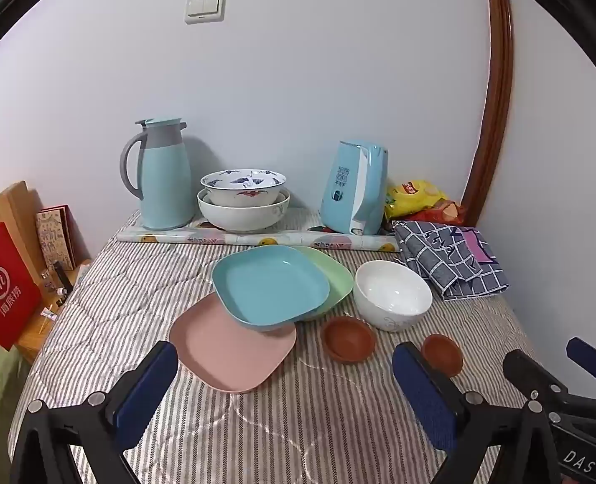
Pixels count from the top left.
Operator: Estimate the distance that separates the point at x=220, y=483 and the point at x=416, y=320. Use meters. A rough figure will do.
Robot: 0.31 meters
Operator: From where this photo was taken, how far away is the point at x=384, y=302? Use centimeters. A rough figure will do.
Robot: 39 centimeters
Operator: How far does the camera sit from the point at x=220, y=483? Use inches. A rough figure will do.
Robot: 6 inches
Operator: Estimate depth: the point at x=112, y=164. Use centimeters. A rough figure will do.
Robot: 54 centimeters
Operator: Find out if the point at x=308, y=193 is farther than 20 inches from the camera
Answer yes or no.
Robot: Yes
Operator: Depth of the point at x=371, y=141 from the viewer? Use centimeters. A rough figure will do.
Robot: 61 centimeters
